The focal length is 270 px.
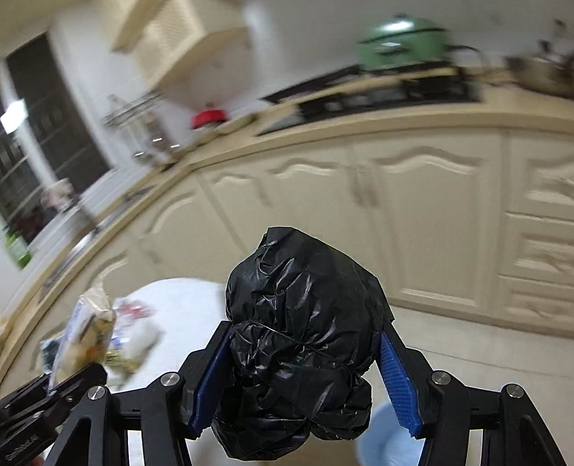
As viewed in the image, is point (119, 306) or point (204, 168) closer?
point (119, 306)

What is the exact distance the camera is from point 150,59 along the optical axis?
3.991 feet

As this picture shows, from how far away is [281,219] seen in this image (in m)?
1.068

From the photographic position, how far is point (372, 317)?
102mm

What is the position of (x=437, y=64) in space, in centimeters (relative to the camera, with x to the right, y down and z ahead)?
(35.2, -41.8, 48.1)

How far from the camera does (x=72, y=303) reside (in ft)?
2.605

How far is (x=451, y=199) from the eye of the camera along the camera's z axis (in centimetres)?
58.5

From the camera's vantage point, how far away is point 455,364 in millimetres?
713

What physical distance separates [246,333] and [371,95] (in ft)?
2.570

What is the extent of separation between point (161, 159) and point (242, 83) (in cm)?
68.6

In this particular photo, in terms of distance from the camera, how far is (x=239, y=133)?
1.241m

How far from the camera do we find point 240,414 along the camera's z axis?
0.290 ft

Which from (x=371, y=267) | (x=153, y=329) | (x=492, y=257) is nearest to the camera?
(x=153, y=329)

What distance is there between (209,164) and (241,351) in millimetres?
1110

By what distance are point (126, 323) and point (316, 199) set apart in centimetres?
67.4

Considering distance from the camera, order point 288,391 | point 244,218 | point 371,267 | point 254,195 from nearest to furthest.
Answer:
1. point 288,391
2. point 371,267
3. point 254,195
4. point 244,218

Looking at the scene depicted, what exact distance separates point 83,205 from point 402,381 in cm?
157.4

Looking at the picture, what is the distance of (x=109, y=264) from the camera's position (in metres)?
0.921

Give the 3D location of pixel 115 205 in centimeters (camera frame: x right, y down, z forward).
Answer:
(-100.1, -17.8, 133.6)

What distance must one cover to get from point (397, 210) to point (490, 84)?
1.725ft

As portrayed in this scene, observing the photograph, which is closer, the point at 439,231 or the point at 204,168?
the point at 439,231

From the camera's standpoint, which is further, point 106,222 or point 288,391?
point 106,222

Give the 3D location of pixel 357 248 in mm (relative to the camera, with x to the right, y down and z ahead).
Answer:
(247, 52, 918)
